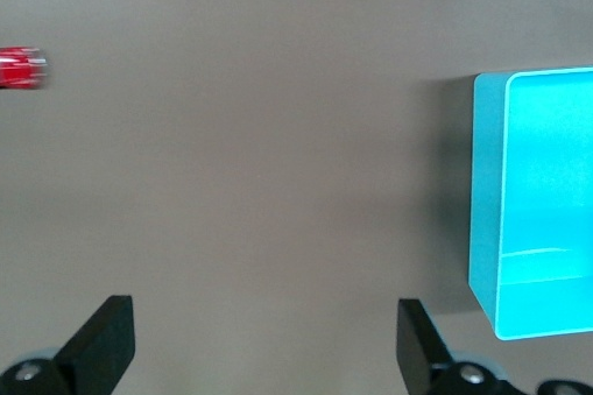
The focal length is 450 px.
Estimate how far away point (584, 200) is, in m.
0.61
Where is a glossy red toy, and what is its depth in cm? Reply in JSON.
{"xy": [2, 66], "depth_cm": 52.8}
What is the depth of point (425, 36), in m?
0.55
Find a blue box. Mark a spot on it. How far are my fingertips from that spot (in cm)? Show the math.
Where the fingertips would meet: at (270, 308), depth ~ 16.4 cm
Blue box: at (570, 191), depth ~ 60.6 cm
Ahead = object depth - fingertip depth = 60.6 - 16.4 = 44.2 cm
Right of the fingertips ~ 37.7 cm
Down from the fingertips ~ 0.5 cm
Total distance = sqrt(ahead**2 + right**2 + down**2) = sqrt(44.2**2 + 37.7**2 + 0.5**2) = 58.1 cm
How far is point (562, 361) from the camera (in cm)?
67.5
